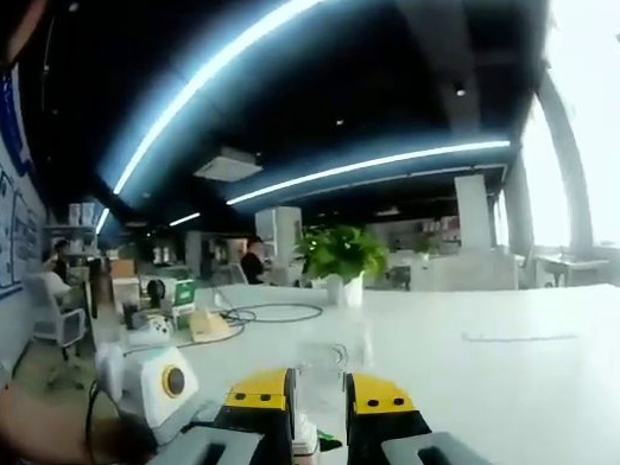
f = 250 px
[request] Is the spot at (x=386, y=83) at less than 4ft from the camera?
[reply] No.
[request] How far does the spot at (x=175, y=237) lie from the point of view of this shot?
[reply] 17.7ft.
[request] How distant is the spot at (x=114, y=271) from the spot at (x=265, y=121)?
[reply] 9.1ft.
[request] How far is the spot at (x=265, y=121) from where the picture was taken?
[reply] 10.1ft.
